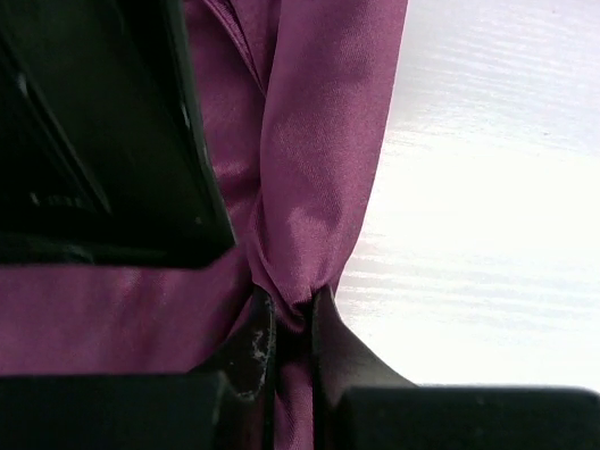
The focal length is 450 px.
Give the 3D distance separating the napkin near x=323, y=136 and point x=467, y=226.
In the real scene, the napkin near x=323, y=136 and point x=467, y=226 are separated by 0.070 m, point to point.
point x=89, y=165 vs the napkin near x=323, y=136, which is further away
Comparing the napkin near x=323, y=136 and point x=89, y=165, the more distant object is the napkin near x=323, y=136.
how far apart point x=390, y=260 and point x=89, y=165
A straight line from point x=390, y=260 to point x=89, y=165 would be 0.118 m long.
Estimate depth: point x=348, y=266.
In this image, the depth of point x=348, y=266 is roughly 0.165 m.
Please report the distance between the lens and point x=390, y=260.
The image puts point x=390, y=260 at a depth of 0.167 m.
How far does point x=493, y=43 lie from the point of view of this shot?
Point x=493, y=43 sits 0.170 m from the camera.
